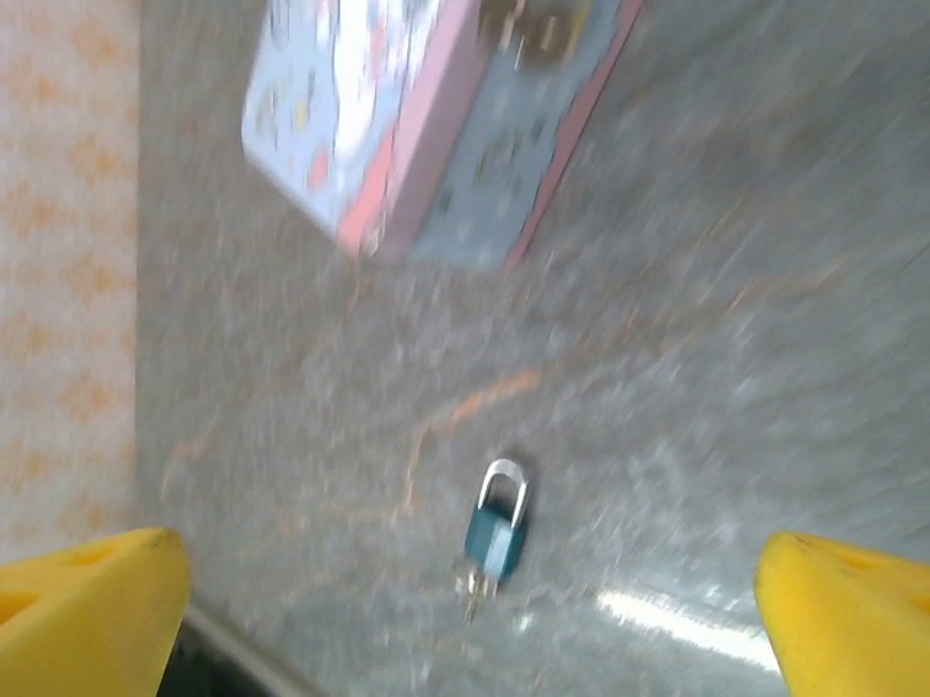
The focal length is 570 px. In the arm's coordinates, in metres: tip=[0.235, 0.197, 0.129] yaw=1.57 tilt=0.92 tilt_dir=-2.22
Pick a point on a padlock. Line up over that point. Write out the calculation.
Padlock: at (496, 532)
Going straight down, the gripper lands at: (748, 470)
Gap right in the image ≈ -0.098 m
Gap up in the image ≈ -0.035 m
Image right, in the arm's axes = (cos(yaw), sin(yaw)) = (cos(1.57), sin(1.57)) = (0.001, 1.000)
Image up, in the arm's axes = (-sin(yaw), cos(yaw)) = (-1.000, 0.001)
Move = gap right × image right + gap up × image up = -0.098 × (0.001, 1.000) + (-0.035) × (-1.000, 0.001) = (0.035, -0.098) m
New position = tip + move = (0.235, 0.197) + (0.035, -0.098) = (0.270, 0.099) m
Length of the move = √(0.035² + (-0.098)²) = 0.104 m
Lined up to begin with (within 0.02 m)? 0.104 ≥ 0.02, so no
